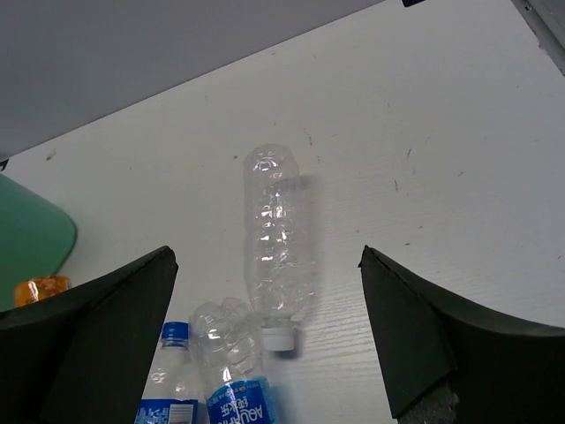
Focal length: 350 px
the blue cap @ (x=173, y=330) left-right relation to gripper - Left.
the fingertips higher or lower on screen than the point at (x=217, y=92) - Lower.
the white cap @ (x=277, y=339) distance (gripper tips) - 19.5 cm.
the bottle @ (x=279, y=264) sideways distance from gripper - Right 0.2 cm.
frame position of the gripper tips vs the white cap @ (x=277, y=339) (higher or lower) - Higher.
